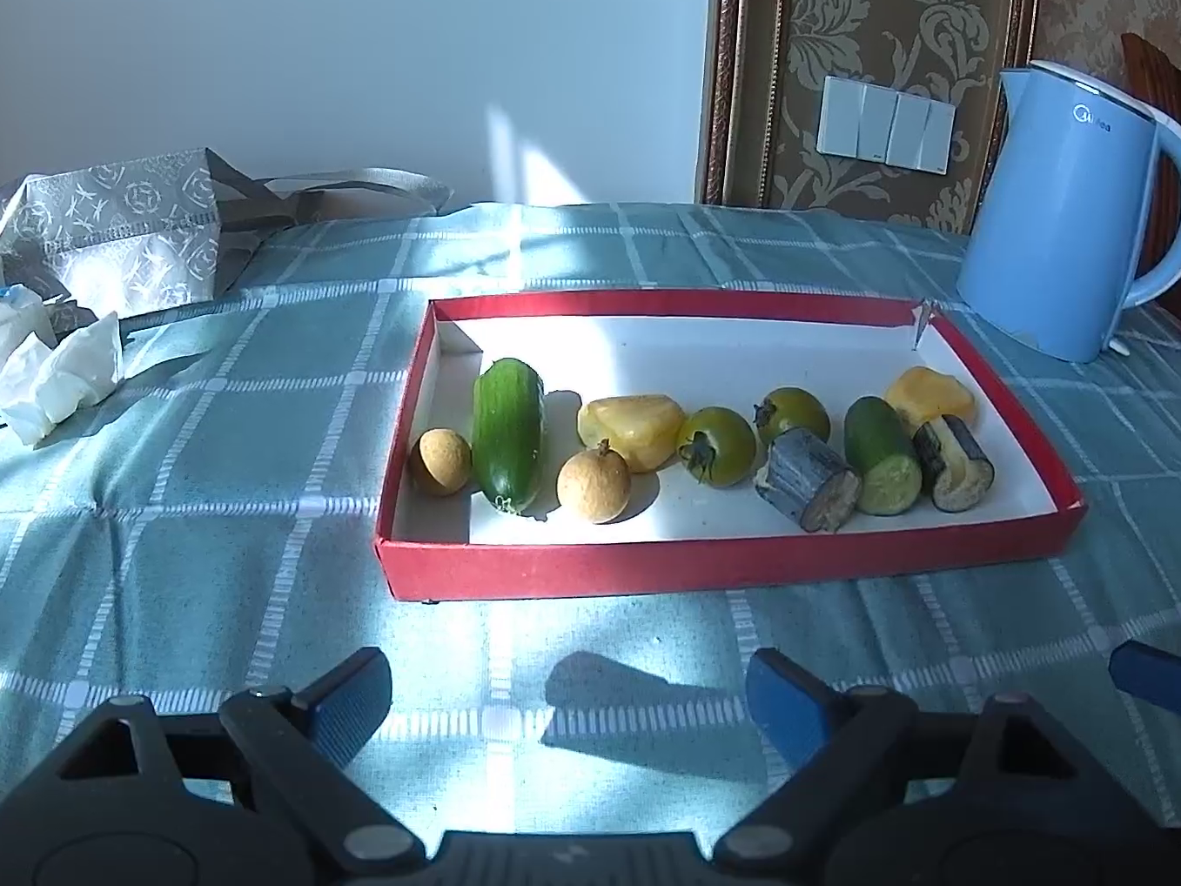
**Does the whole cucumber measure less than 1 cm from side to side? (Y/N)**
N.

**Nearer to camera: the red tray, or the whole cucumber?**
In the depth comparison of the red tray and the whole cucumber, the closer one is the red tray.

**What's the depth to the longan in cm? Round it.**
The depth of the longan is 26 cm.

